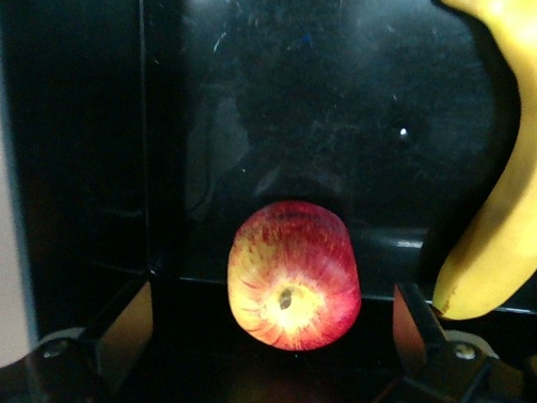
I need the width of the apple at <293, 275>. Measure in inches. 2.5 inches
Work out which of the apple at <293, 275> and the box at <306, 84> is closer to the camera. the apple
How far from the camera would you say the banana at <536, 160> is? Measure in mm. 203 millimetres
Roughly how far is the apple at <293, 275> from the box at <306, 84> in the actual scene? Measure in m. 0.102 metres
